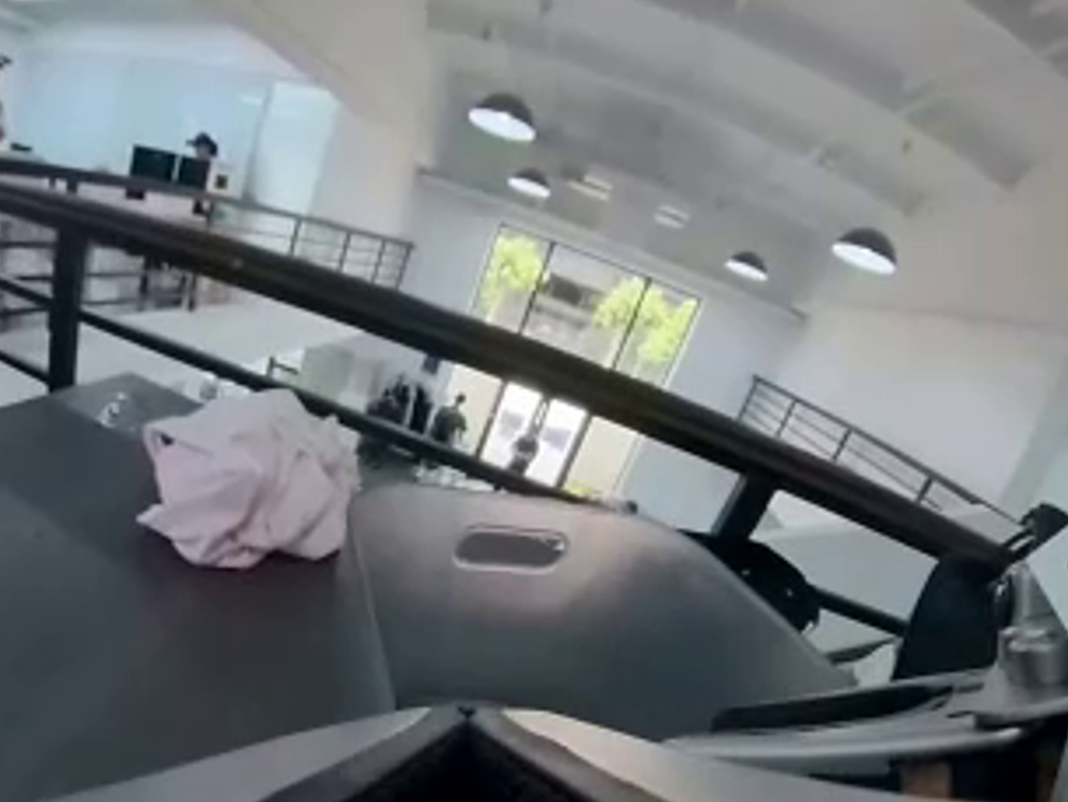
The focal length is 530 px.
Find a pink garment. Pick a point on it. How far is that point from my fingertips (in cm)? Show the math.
Where the fingertips would meet: pixel (494, 696), depth ≈ 11.0 cm
Pink garment: pixel (253, 478), depth ≈ 54.3 cm
Forward = object depth - fingertip depth = 54.3 - 11.0 = 43.3 cm
Right of the fingertips ≈ -22.6 cm
Down from the fingertips ≈ -2.7 cm
Distance = √(forward² + right² + down²) = √(43.3² + (-22.6)² + (-2.7)²) = 48.9 cm
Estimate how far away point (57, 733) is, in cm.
29.5
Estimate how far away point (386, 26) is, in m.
4.120
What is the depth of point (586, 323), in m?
7.070
